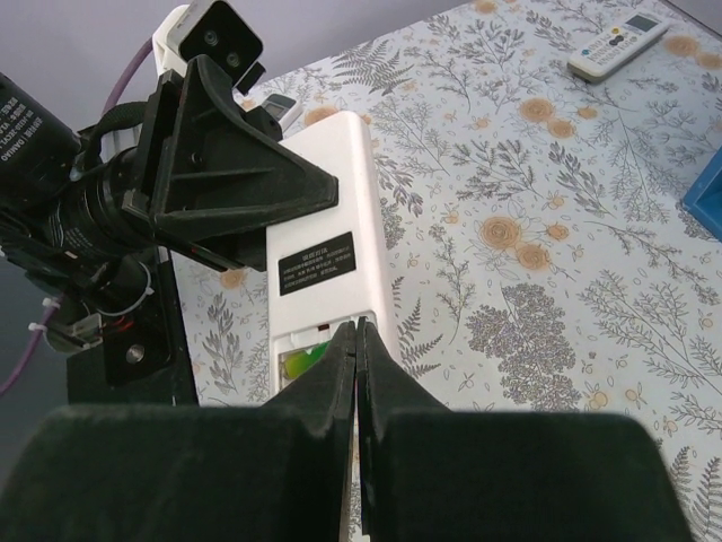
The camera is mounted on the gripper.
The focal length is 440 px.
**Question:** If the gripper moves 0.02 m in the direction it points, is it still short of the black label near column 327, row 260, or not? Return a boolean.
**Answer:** True

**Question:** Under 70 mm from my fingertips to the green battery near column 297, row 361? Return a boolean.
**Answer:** True

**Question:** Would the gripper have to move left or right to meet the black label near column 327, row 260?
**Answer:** left

